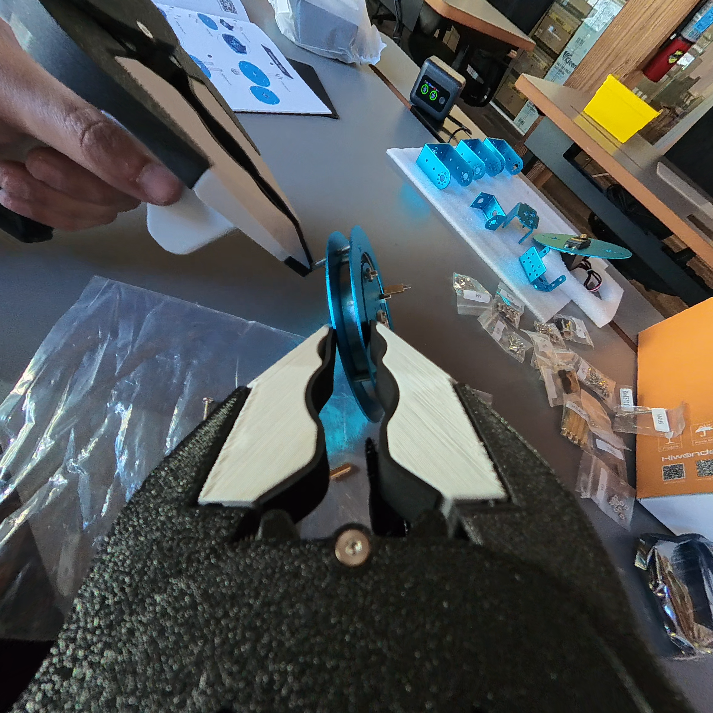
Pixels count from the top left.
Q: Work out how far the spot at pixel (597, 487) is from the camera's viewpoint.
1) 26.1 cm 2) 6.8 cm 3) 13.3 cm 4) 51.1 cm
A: 1
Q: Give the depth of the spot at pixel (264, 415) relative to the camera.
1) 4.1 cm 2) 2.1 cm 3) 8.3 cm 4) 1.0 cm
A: 3
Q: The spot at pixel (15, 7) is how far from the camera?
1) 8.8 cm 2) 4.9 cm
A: 1
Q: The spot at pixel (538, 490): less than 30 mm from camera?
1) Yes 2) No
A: 2
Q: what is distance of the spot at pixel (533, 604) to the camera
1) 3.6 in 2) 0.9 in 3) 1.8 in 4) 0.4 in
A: 3
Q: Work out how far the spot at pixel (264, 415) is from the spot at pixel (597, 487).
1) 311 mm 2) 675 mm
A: 1
